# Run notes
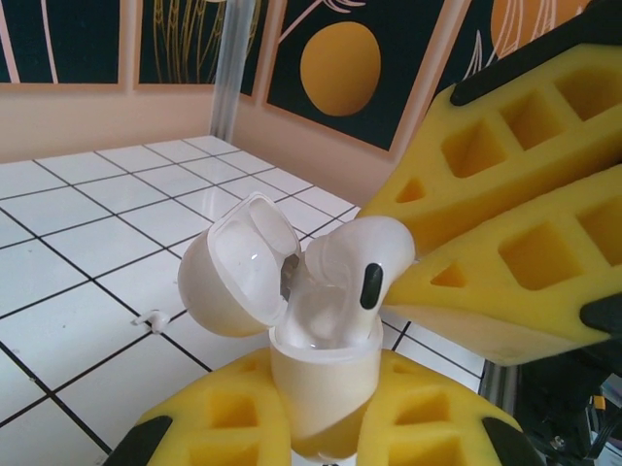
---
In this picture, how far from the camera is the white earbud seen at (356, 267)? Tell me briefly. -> Somewhere near 0.072 m.
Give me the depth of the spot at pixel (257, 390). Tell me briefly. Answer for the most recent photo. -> 0.075 m or so.
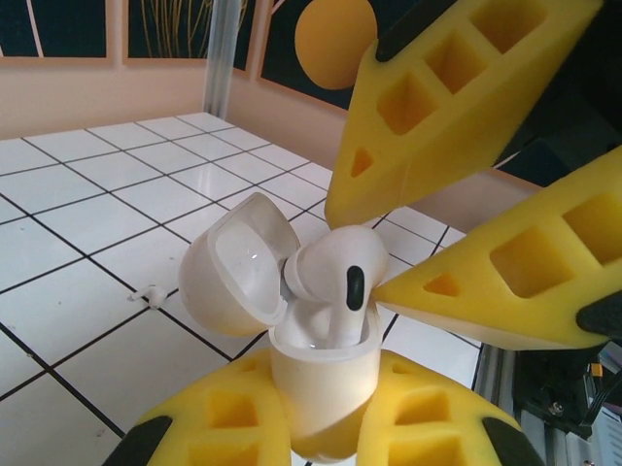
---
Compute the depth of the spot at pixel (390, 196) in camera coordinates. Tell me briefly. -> Somewhere near 0.092 m.
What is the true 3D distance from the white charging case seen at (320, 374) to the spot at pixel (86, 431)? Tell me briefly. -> Around 0.275 m, point to point.
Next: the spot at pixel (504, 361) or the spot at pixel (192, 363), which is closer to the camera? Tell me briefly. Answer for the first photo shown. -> Closer: the spot at pixel (504, 361)
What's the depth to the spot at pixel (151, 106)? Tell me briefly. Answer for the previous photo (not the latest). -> Somewhere near 0.752 m.
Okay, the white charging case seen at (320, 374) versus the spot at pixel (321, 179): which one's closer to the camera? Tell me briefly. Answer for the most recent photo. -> The white charging case seen at (320, 374) is closer to the camera.
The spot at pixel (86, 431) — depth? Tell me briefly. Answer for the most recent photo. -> It's roughly 0.262 m from the lens.
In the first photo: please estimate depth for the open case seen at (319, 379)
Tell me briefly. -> It's 0.069 m away.
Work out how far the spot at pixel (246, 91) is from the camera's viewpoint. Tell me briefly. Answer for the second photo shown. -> Maybe 0.882 m.
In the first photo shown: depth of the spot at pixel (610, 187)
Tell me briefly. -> 0.065 m or so.
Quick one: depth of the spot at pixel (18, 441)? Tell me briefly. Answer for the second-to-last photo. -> Looks like 0.262 m.
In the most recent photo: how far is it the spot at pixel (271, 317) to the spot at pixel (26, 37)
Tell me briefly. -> 0.671 m or so.
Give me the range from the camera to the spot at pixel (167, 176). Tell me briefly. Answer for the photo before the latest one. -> Looks like 0.662 m.
